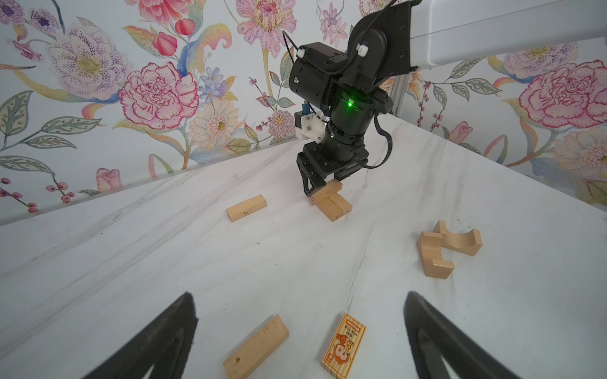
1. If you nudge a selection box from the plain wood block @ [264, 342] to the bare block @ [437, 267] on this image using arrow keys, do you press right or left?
Right.
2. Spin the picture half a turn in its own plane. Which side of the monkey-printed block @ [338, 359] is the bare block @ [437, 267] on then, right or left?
Left.
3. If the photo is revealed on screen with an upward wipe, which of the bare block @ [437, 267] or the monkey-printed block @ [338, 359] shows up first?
The monkey-printed block.
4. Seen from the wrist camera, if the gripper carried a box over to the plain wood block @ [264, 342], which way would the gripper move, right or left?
Left.
